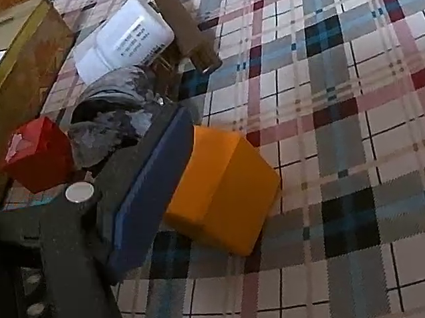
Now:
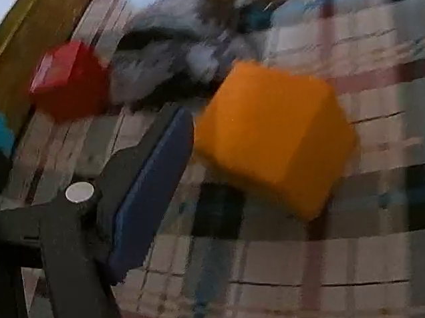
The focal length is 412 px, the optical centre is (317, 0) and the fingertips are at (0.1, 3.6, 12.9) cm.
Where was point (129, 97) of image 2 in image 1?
[87, 163]
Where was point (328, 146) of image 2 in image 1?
[257, 190]
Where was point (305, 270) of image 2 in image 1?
[243, 299]
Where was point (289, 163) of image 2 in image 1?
[226, 207]
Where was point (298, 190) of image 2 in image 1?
[234, 231]
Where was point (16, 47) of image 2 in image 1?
out of view
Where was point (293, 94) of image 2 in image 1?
[227, 147]
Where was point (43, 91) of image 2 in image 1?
[16, 162]
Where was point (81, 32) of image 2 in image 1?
[48, 108]
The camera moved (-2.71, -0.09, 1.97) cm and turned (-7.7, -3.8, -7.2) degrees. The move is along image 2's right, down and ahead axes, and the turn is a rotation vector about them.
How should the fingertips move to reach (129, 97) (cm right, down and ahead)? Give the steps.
Match in image 1: (87, 163)
Lens distortion: too large to triangulate
Depth ≈ 17.3 cm
Right of the camera ≈ -8.8 cm
Down from the camera ≈ 4.5 cm
From the fingertips = (right, down, depth) - fingertips = (-8.8, 4.5, 17.3) - (0.1, 3.6, 12.9) = (-8.9, 0.9, 4.4) cm
Between the fingers? no
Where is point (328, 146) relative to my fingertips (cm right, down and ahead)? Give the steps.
Match in image 1: (257, 190)
Lens distortion: too large to triangulate
Depth ≈ 12.8 cm
Right of the camera ≈ 0.3 cm
Down from the camera ≈ 4.8 cm
From the fingertips = (right, down, depth) - fingertips = (0.3, 4.8, 12.8) - (0.1, 3.6, 12.9) = (0.2, 1.2, -0.1) cm
Between the fingers? maybe
